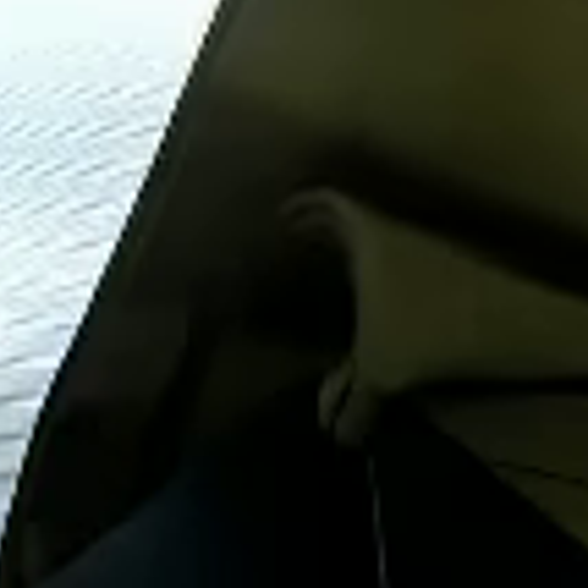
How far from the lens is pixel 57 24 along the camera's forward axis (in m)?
0.20

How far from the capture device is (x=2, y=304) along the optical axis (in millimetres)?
212

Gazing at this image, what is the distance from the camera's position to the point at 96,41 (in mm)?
200

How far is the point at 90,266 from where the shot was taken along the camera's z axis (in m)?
0.21

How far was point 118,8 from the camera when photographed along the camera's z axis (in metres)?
0.20

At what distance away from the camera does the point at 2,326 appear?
0.701ft

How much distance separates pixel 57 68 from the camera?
20.0 centimetres

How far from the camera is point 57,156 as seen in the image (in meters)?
0.20

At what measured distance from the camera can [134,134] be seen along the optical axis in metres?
0.21
